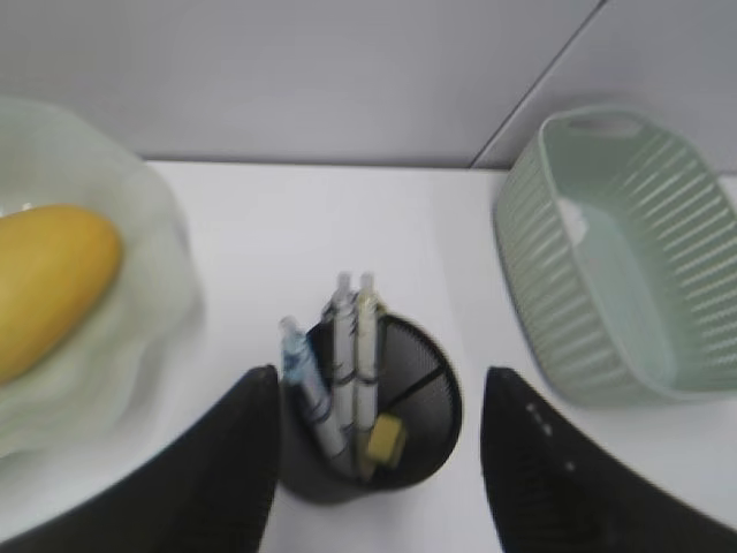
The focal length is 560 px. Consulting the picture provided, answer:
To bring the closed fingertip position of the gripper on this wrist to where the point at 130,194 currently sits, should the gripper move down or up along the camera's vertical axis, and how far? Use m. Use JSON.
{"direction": "up", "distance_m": 0.067}

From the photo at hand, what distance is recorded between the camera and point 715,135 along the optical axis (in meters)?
0.511

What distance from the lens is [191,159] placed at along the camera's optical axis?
0.395m

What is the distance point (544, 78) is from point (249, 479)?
37.2 centimetres

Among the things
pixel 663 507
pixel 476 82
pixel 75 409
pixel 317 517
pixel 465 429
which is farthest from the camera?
pixel 476 82

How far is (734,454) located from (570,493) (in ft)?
1.409

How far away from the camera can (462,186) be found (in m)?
0.458

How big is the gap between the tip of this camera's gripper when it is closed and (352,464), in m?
0.157

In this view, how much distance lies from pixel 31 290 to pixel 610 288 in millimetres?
395

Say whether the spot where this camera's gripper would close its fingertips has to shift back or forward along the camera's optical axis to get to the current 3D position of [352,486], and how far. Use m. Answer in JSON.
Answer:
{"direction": "forward", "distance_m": 0.130}

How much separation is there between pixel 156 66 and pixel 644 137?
1.155 feet

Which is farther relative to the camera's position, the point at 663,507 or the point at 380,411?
the point at 380,411

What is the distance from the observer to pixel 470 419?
1.180 feet

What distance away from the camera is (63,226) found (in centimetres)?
28.0

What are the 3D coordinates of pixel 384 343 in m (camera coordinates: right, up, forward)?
(0.007, -0.041, 0.272)

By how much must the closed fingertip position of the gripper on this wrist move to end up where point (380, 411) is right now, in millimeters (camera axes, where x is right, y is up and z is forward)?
(3, -46, 166)

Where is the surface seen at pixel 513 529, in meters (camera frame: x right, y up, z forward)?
(0.025, -0.047, 0.099)

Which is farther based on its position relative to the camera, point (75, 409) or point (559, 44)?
point (559, 44)

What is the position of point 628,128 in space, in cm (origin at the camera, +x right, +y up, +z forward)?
(19.6, 9.9, 43.3)

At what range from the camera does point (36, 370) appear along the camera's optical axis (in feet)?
0.950

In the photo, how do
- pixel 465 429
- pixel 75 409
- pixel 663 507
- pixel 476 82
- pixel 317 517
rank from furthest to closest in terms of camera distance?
pixel 476 82, pixel 465 429, pixel 317 517, pixel 75 409, pixel 663 507

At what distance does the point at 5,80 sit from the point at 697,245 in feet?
1.538

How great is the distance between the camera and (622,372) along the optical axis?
0.312 metres

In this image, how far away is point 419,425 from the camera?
27.0 cm

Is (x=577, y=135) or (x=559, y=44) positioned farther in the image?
(x=577, y=135)

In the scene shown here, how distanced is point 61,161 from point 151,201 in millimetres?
55

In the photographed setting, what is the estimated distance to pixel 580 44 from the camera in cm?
37.1
